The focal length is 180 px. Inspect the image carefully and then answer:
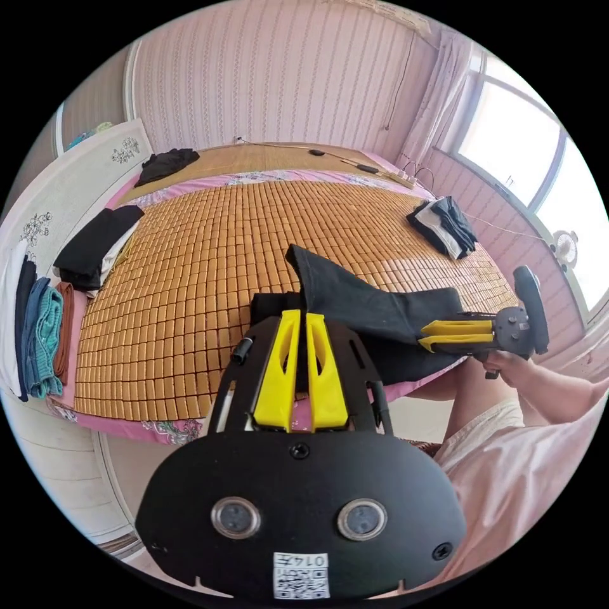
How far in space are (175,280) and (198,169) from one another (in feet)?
3.329

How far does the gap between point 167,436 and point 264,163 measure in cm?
135.0

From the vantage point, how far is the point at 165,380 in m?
0.278

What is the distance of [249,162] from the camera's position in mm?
877

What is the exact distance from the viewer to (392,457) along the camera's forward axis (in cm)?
4.2

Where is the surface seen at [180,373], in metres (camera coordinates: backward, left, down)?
(-0.291, 0.251, 0.125)

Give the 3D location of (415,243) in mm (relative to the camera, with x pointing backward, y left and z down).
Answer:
(-606, -434, -264)

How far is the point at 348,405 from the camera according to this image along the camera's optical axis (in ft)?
0.214

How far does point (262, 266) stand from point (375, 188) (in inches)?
34.10

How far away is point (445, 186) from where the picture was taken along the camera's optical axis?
123.0 cm

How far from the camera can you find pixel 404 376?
324 mm

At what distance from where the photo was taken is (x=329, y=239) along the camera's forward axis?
542 millimetres

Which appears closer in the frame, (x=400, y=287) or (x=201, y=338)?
(x=201, y=338)

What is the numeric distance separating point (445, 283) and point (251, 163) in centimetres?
123.8

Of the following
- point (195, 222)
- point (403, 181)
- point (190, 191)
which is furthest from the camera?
point (403, 181)

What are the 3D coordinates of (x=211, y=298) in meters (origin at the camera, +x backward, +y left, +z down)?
(-0.378, 0.219, -0.027)

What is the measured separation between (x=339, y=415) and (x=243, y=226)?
599 mm

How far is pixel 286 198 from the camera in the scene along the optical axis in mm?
643

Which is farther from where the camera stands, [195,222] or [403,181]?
[403,181]

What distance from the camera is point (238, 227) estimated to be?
518mm

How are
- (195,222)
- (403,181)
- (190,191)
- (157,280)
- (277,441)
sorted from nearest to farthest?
(277,441) < (157,280) < (195,222) < (190,191) < (403,181)

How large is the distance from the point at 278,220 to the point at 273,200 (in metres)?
0.155

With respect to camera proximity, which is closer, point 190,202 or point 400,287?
point 400,287
